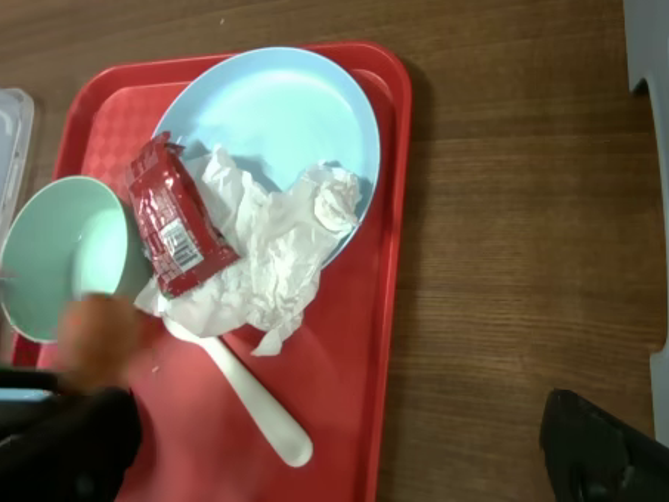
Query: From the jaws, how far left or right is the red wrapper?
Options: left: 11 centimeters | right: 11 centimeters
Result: left: 11 centimeters
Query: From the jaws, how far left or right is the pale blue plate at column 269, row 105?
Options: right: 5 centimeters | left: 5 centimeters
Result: left: 5 centimeters
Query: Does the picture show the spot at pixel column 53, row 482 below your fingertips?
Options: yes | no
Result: yes
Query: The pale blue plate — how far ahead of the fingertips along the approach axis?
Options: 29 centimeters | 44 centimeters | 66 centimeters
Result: 29 centimeters
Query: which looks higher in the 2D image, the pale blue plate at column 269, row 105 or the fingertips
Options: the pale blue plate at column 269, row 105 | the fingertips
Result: the pale blue plate at column 269, row 105
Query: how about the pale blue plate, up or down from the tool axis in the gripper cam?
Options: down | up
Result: up
